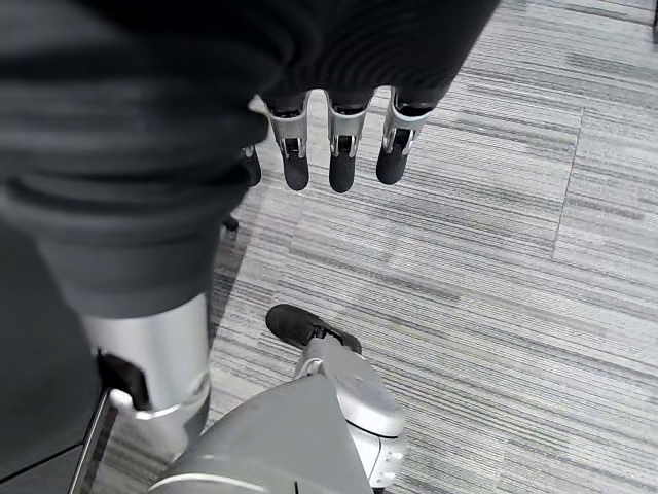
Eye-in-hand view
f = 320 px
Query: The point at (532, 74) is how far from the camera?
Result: 58.3 cm
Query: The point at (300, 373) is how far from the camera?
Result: 30.7 cm
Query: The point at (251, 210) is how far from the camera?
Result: 63.0 cm
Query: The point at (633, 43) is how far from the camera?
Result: 56.1 cm
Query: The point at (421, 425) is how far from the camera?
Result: 52.5 cm
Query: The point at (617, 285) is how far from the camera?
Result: 51.1 cm
